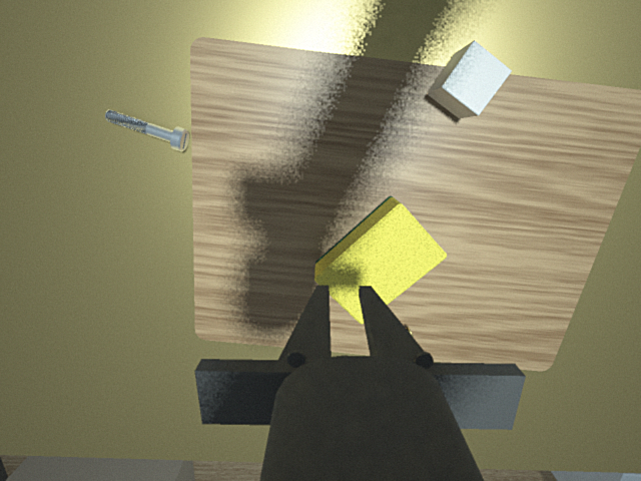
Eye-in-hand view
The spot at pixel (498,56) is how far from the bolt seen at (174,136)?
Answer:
~27.0 cm
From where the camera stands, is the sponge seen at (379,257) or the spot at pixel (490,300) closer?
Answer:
The sponge seen at (379,257)
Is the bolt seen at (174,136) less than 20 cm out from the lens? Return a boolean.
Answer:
False
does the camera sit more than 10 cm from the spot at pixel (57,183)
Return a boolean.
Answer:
True
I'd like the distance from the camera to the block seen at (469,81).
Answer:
~22.5 cm
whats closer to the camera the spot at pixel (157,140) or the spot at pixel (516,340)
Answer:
The spot at pixel (157,140)
